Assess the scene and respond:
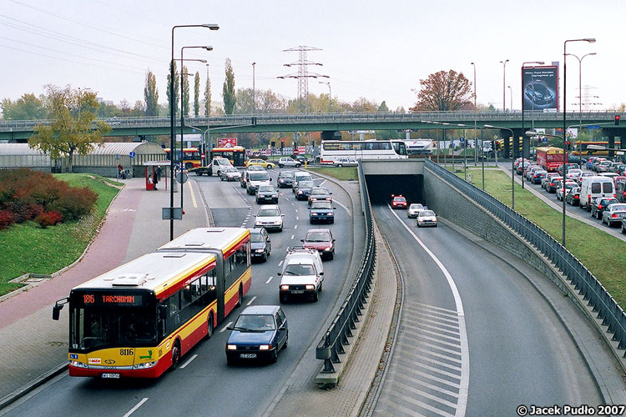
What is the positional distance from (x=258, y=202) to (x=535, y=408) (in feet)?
155

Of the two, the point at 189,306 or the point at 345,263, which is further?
the point at 345,263

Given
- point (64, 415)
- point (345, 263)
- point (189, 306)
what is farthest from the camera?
point (345, 263)

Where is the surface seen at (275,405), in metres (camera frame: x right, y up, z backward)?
(-0.88, -4.70, -18.41)

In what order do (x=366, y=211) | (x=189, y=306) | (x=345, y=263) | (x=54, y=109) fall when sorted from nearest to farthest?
(x=189, y=306) → (x=345, y=263) → (x=366, y=211) → (x=54, y=109)

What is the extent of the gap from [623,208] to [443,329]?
30174 mm

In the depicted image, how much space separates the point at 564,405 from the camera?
18969 mm

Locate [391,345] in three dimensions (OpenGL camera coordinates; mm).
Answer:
(2552, -4442, -25031)

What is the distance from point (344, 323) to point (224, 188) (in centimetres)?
5495

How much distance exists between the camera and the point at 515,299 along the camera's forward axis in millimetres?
33156

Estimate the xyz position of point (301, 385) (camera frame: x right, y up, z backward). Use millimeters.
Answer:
(-293, -4610, -20109)

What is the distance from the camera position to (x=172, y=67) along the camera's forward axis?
3988cm

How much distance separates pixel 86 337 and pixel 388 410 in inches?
311

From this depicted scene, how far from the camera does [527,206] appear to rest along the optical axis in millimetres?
64688

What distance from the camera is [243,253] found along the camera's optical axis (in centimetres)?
3111

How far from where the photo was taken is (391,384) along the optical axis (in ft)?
68.3

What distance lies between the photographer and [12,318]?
27.8 meters

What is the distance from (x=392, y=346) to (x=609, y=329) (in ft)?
24.4

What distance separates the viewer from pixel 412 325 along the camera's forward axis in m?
28.3

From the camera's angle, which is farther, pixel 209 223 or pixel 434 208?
pixel 434 208

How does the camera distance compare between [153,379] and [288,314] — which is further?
[288,314]

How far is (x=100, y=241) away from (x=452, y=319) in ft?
80.0

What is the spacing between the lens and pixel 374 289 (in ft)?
113
